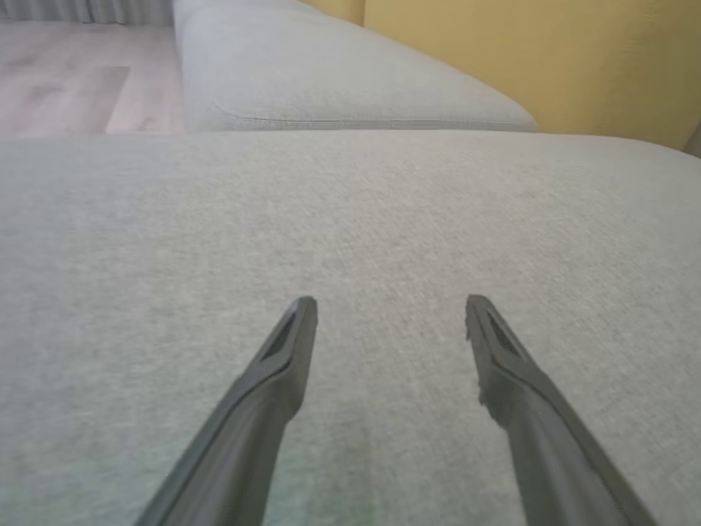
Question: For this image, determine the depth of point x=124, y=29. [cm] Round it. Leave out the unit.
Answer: 266

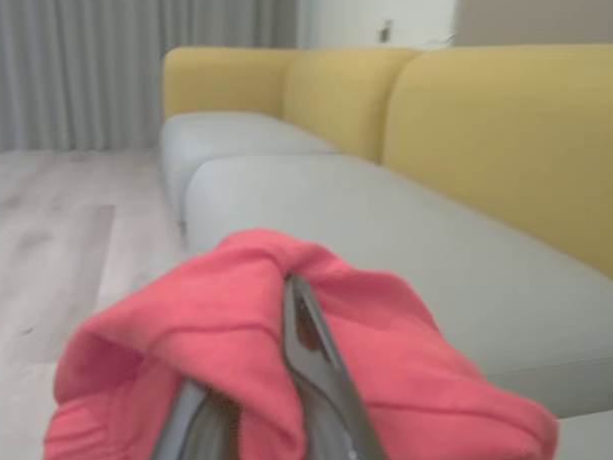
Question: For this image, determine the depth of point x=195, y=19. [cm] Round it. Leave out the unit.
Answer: 329

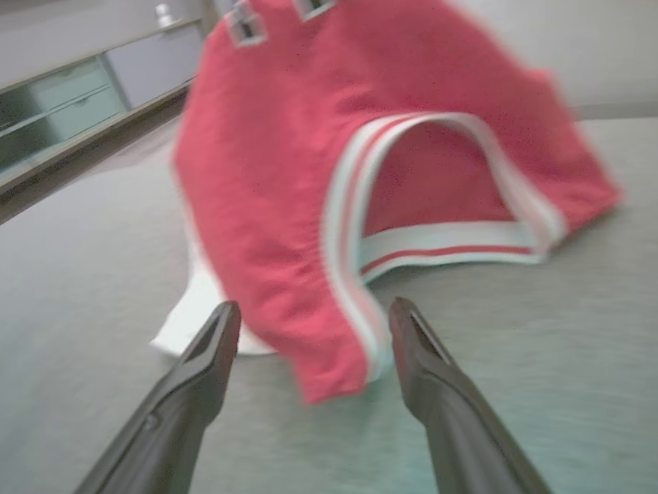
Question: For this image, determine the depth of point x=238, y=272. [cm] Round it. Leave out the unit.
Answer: 15

